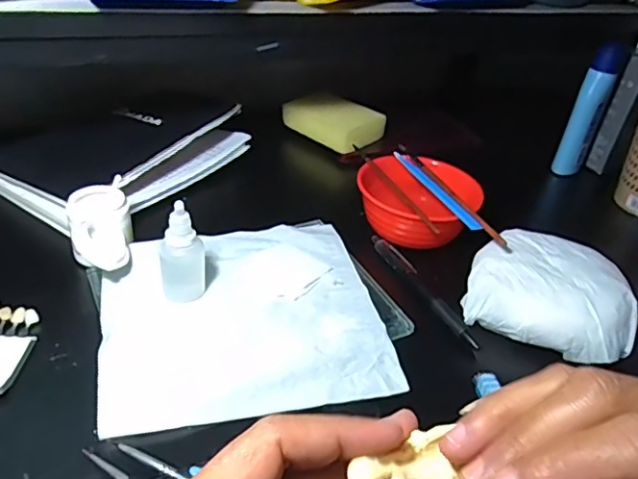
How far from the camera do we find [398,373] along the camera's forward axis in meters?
0.369

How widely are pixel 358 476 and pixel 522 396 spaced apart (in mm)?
64

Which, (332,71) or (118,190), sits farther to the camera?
(332,71)

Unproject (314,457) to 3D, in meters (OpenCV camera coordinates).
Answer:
(-0.001, 0.072, 0.183)

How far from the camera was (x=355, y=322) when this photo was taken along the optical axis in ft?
1.293

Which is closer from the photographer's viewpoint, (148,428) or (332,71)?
(148,428)

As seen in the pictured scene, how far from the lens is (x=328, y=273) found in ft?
1.431

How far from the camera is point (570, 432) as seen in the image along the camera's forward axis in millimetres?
173

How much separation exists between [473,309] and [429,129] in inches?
14.57

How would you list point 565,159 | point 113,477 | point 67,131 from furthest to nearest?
point 565,159 > point 67,131 > point 113,477

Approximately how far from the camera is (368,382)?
14.27 inches

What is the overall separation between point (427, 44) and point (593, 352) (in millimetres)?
465

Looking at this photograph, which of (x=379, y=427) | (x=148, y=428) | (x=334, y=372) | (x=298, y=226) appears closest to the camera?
(x=379, y=427)

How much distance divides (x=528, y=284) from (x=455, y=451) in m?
0.240

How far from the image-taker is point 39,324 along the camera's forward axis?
378mm

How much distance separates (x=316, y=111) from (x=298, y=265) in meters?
0.260

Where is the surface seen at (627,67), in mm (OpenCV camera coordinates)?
(341, -189, 599)

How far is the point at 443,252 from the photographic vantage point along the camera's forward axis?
46.3 cm

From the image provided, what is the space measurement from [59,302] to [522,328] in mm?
330

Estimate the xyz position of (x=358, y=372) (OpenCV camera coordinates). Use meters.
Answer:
(0.027, 0.089, 0.367)

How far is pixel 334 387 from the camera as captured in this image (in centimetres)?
35.6

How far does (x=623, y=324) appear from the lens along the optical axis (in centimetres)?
38.9

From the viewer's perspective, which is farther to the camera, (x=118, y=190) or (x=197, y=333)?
(x=118, y=190)
